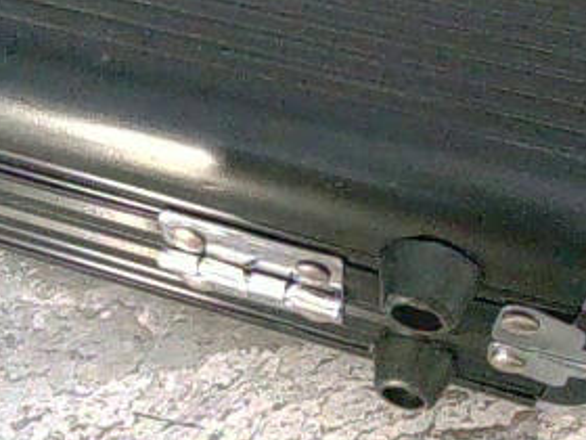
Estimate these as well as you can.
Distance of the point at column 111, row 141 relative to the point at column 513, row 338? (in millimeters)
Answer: My estimate is 69 millimetres.
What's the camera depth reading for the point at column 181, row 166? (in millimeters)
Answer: It's 124 millimetres away.
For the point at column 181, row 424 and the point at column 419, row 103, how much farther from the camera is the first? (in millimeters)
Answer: It's 48 millimetres farther away.
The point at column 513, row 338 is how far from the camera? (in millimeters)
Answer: It's about 129 millimetres away.
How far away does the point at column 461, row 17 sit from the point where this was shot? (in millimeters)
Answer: Its depth is about 126 millimetres.
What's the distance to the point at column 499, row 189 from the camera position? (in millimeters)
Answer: It's about 110 millimetres away.
